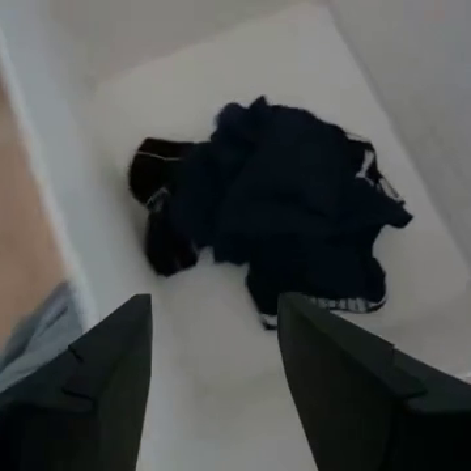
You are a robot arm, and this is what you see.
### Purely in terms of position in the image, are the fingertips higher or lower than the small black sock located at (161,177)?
In the image, the fingertips appear lower than the small black sock located at (161,177).

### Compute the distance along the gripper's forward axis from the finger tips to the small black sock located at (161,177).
Around 0.289 metres forward.

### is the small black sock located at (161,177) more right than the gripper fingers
no

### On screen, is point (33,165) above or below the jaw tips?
In the camera image, point (33,165) is above the jaw tips.

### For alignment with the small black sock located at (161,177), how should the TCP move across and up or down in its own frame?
The gripper should go 0.024 metres left and 0.030 metres down.

